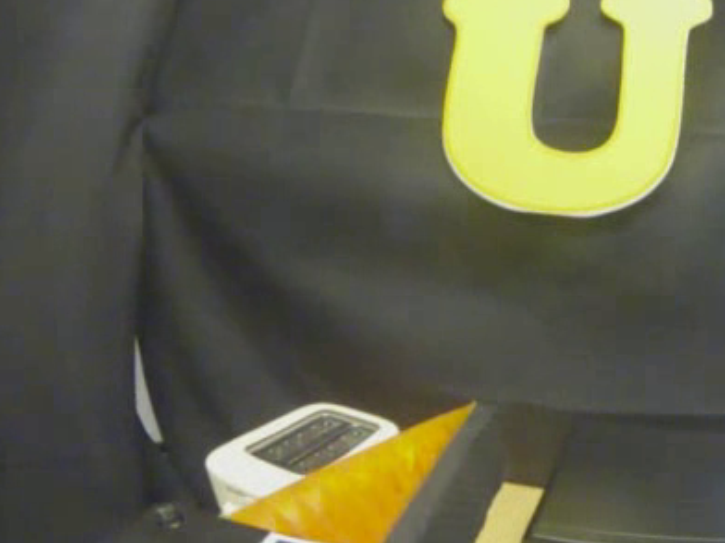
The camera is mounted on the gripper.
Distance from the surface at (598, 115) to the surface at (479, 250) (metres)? 0.247 metres
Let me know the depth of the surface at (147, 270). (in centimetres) 96.9 centimetres
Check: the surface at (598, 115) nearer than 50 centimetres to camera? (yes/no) no
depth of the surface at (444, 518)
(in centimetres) 11.5 centimetres
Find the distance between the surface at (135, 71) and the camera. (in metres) 0.869 metres
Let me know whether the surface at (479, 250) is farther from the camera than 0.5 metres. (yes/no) yes
